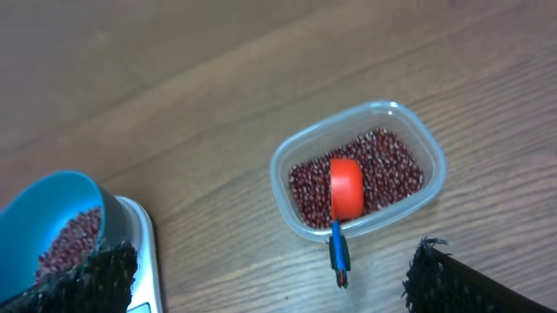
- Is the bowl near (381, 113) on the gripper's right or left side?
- right
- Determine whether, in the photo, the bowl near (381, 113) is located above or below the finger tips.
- above
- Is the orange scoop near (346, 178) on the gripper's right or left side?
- right
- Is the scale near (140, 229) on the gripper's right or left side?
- left
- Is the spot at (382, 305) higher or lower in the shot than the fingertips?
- lower
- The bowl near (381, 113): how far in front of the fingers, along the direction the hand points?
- about 0.221 m
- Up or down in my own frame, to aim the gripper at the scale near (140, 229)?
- down
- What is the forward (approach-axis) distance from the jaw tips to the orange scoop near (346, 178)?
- about 0.164 m
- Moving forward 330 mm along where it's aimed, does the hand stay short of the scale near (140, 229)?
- no
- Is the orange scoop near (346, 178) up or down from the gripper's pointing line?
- down
